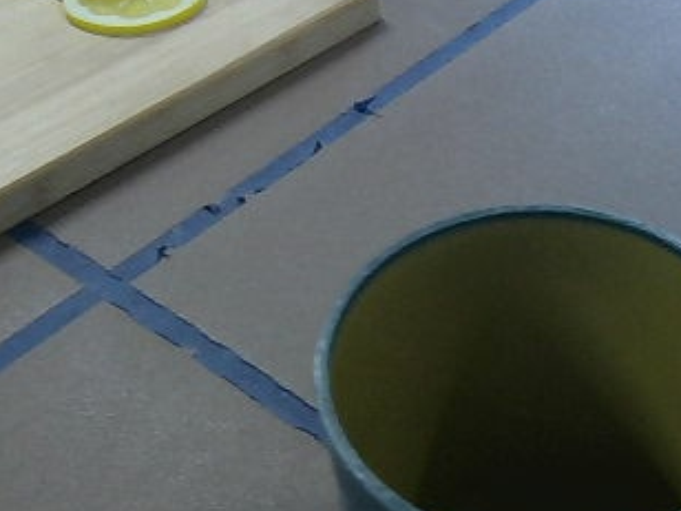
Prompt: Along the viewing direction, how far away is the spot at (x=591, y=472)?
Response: roughly 0.247 m

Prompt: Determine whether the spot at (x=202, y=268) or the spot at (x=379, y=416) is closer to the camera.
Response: the spot at (x=379, y=416)

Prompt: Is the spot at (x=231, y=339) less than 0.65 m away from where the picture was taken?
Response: yes

